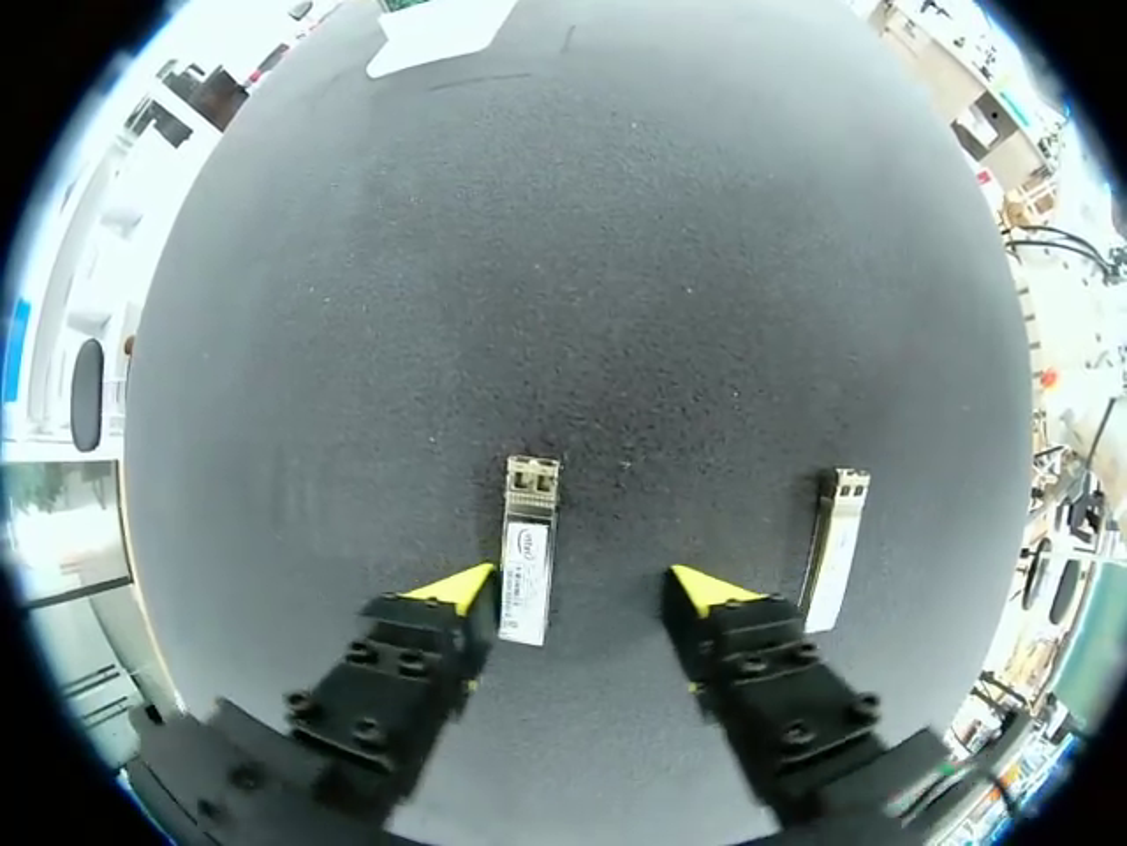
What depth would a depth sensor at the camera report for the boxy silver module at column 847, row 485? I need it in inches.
Around 3.6 inches.
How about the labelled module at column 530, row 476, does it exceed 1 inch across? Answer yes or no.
No
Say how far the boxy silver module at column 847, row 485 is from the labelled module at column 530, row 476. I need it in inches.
About 3.8 inches.
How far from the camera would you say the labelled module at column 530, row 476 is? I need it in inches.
3.7 inches.
